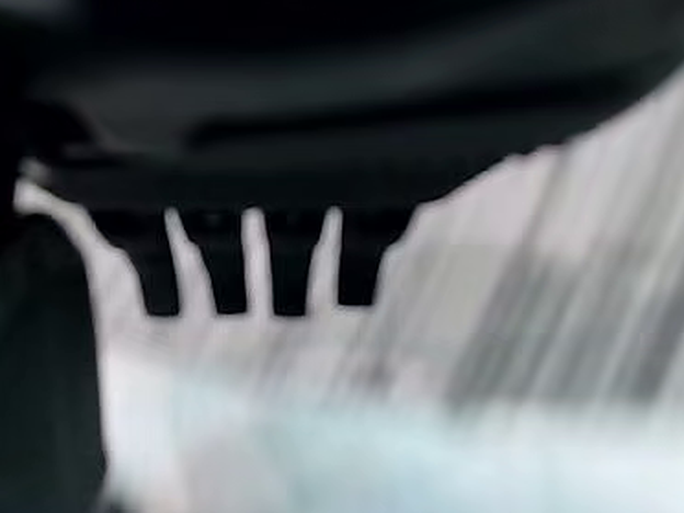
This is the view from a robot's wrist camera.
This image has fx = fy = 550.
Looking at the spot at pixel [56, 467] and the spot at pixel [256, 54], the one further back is the spot at pixel [56, 467].
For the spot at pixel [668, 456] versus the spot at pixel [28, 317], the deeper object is the spot at pixel [668, 456].
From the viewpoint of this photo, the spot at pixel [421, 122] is 6.3cm away.
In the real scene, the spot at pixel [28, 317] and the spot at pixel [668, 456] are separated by 17.7cm, point to point.
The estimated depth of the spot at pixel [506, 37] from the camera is 5.3cm.
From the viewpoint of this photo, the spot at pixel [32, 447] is 7.2cm away.
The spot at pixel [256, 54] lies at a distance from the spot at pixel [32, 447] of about 6.0cm.
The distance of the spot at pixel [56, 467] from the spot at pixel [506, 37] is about 7.9cm.
